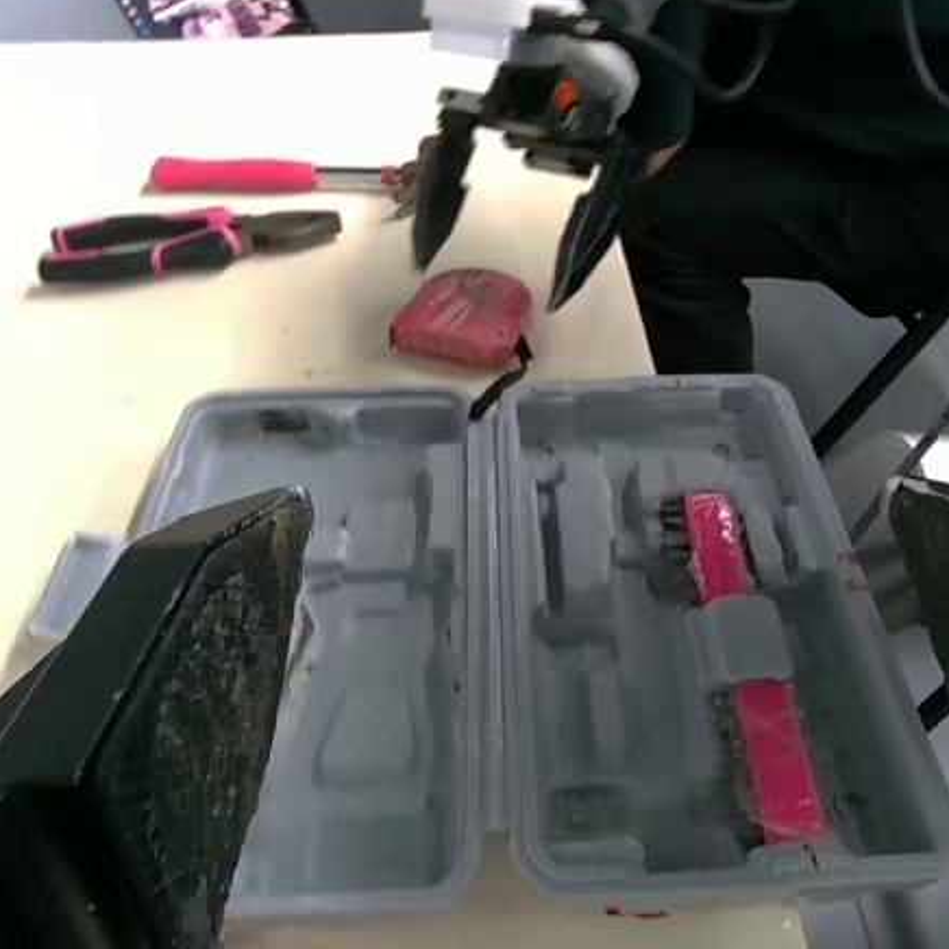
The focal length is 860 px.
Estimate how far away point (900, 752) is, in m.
0.243
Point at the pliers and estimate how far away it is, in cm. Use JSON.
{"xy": [120, 247], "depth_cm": 45.0}
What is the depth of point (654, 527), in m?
0.301
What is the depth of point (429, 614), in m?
0.273
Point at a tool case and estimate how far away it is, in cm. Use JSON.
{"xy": [503, 664], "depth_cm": 25.6}
